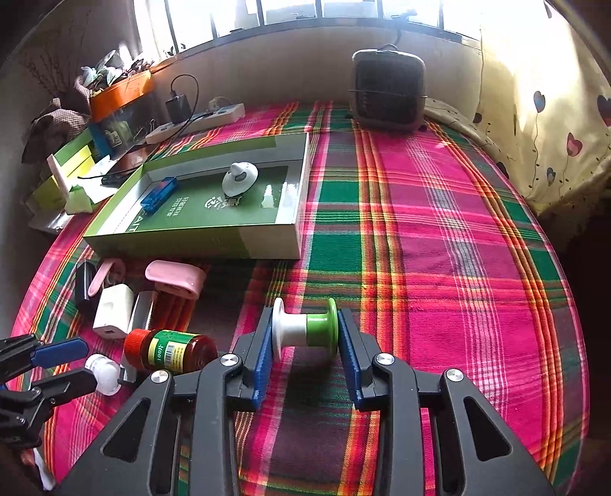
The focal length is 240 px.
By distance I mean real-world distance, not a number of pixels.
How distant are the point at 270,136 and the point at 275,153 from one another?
0.070ft

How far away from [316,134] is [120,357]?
0.35 metres

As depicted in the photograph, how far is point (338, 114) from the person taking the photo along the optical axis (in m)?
0.38

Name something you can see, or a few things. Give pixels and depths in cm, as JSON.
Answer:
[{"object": "red-capped bottle", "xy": [171, 349], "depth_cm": 10.0}, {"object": "spool", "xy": [305, 327], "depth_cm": 10.5}, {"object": "green box", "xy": [199, 244], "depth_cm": 16.1}]

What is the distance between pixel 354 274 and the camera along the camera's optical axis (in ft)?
0.51

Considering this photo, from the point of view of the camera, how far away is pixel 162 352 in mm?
99

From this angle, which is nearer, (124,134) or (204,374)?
(204,374)

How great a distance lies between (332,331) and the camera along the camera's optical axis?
10.3 centimetres

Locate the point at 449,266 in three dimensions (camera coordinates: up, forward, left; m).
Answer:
(-0.008, 0.149, -0.107)

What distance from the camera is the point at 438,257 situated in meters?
0.15

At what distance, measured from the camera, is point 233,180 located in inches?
8.44

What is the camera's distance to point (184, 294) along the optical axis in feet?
0.49

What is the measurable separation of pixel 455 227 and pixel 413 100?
0.22m

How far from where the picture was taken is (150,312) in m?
0.14

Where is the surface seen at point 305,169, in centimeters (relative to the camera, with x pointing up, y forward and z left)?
(7.3, 19.0, -0.1)

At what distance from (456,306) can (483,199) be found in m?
0.15

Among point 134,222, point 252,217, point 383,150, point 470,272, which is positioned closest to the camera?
point 470,272

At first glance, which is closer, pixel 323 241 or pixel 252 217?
pixel 323 241
